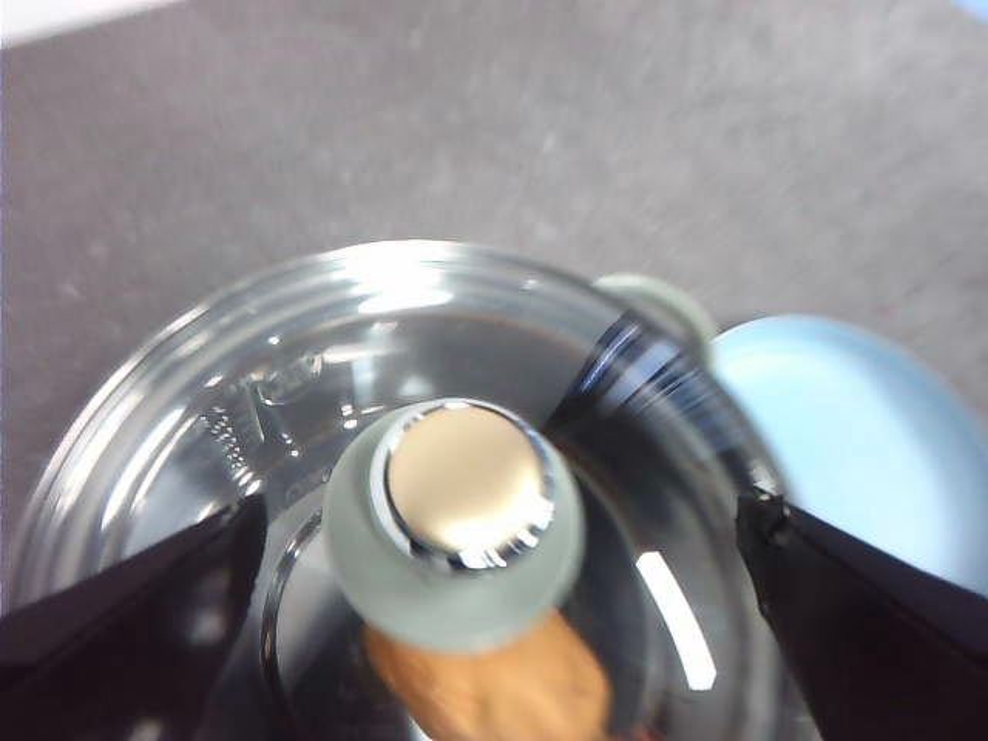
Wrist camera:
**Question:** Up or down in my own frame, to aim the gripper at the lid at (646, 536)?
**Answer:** Down

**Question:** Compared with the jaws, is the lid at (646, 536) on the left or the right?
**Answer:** Right

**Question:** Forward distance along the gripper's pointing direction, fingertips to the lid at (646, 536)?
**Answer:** 149 millimeters

